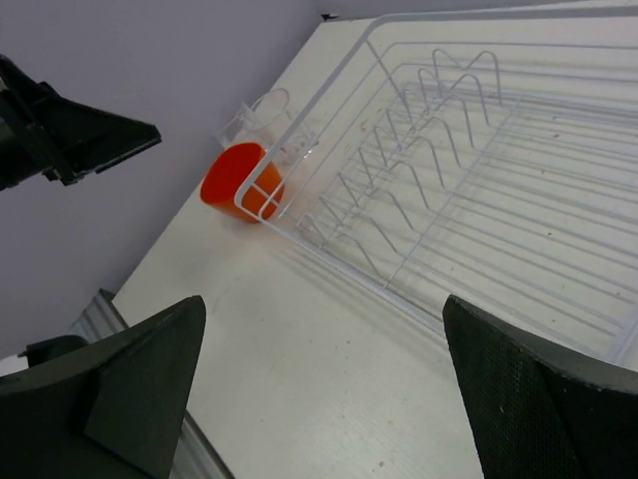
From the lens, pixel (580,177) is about 0.386m away.
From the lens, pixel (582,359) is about 0.088m away.
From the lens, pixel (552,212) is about 0.385m away.
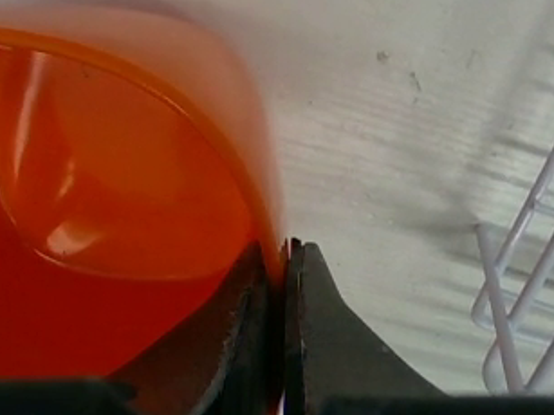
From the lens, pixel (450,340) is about 0.246m away.
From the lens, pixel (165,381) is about 0.084m away.
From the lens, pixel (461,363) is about 0.250m away.
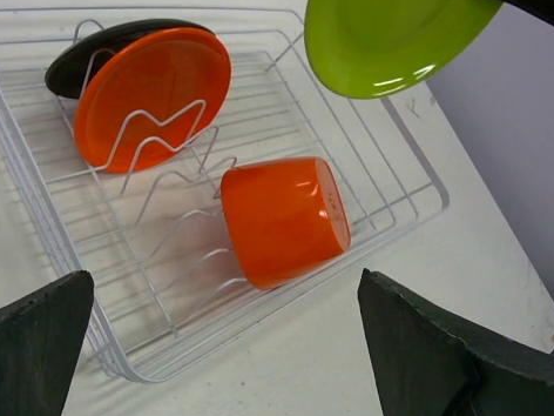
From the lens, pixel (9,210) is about 0.351m away.
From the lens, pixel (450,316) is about 0.105m away.
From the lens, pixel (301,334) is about 0.463m away.
